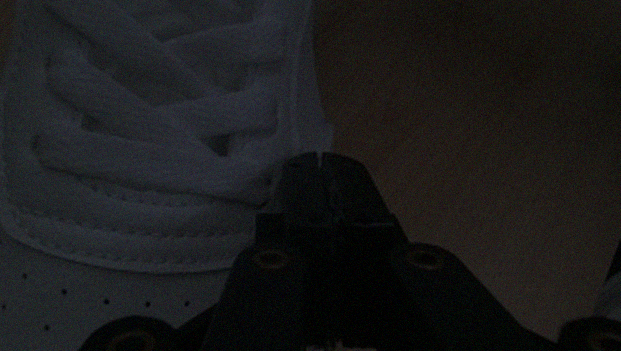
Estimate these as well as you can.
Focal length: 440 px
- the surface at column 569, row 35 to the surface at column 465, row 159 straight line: 136 mm
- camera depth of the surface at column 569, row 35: 285 mm
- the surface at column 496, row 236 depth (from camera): 204 mm
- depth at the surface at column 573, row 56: 279 mm
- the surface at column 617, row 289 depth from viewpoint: 225 mm
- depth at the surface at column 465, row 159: 215 mm
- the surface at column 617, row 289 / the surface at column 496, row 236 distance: 75 mm
